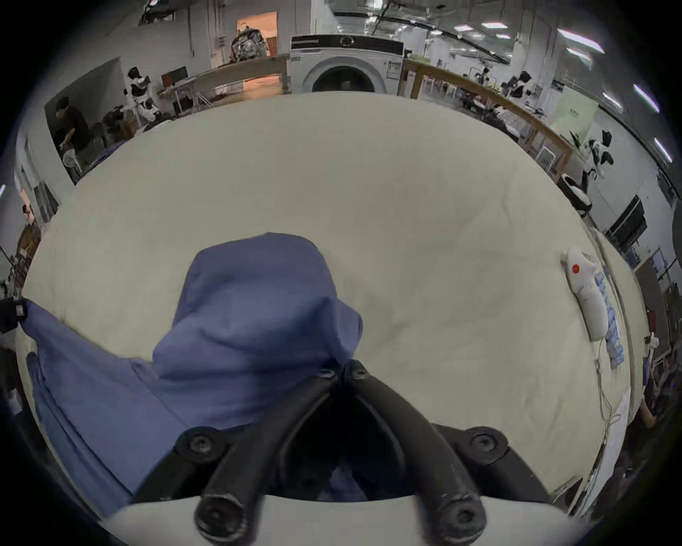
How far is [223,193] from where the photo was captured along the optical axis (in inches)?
7.34

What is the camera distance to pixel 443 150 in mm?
267

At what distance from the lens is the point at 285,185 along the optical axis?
19.5cm

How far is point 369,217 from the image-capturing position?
19.3cm

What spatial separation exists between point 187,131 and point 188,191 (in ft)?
1.218

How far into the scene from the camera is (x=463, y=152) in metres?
0.277

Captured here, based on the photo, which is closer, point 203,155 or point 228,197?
point 228,197

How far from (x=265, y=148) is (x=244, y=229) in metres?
0.156

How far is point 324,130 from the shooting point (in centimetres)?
27.2

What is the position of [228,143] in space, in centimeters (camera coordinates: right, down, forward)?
(-18.8, -21.5, 25.8)

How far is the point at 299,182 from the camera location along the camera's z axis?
0.647ft

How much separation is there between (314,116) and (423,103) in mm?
464

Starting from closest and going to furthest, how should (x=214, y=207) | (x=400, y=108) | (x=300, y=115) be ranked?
(x=214, y=207)
(x=300, y=115)
(x=400, y=108)

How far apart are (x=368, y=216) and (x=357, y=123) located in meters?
0.239

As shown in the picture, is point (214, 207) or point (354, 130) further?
point (354, 130)

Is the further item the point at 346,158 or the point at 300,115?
the point at 300,115

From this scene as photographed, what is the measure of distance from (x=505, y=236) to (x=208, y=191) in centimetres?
37.6

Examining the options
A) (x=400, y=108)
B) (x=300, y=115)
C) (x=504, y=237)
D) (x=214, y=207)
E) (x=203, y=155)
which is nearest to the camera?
(x=214, y=207)

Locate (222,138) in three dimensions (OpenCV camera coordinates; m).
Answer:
(-0.214, -0.243, 0.272)

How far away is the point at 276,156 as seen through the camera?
224 millimetres

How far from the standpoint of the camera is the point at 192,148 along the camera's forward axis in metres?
0.265

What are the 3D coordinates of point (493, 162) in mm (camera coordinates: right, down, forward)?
(302, -219, 284)

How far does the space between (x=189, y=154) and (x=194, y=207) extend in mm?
191
